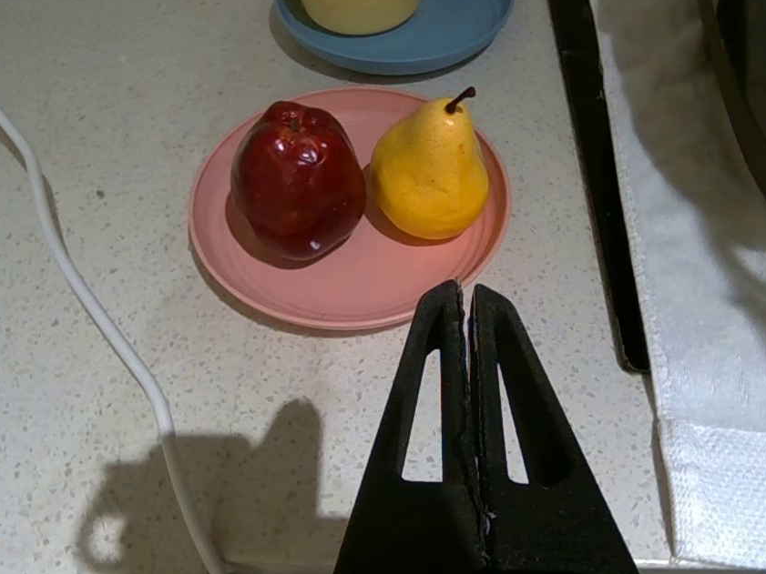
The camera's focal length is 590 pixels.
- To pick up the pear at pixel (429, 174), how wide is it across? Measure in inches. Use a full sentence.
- A gripper closing on the pear at pixel (429, 174) needs an opening of about 2.4 inches.
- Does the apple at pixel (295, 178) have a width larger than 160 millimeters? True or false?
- false
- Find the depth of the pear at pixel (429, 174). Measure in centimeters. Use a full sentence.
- Measured from the camera, the pear at pixel (429, 174) is 32.0 centimeters away.
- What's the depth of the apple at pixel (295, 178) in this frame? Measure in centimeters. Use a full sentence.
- The apple at pixel (295, 178) lies at roughly 30.3 centimeters from the camera.
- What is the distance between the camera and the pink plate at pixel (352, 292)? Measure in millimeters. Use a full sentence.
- The range from the camera to the pink plate at pixel (352, 292) is 339 millimeters.
